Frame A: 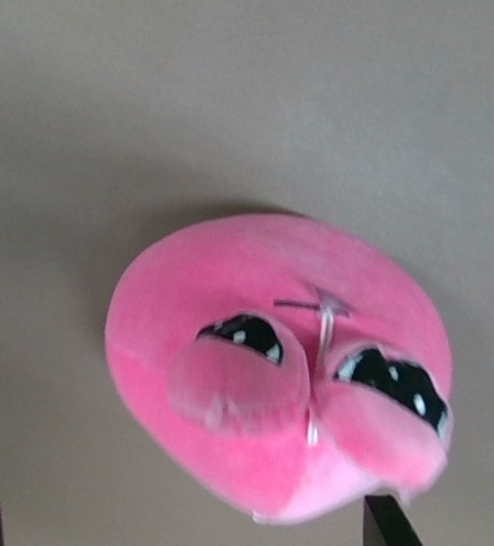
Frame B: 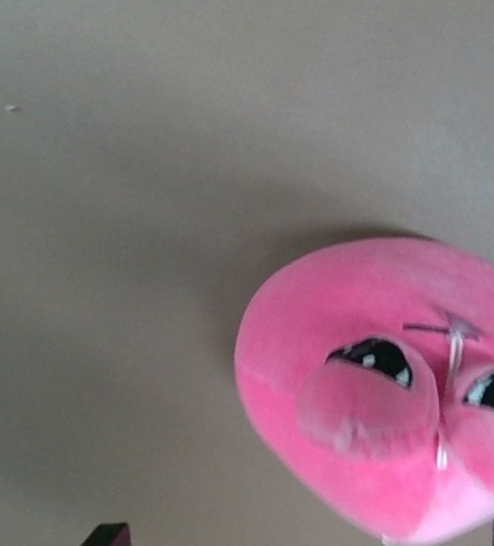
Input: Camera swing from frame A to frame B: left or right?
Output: Left
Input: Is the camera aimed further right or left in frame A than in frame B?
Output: Right
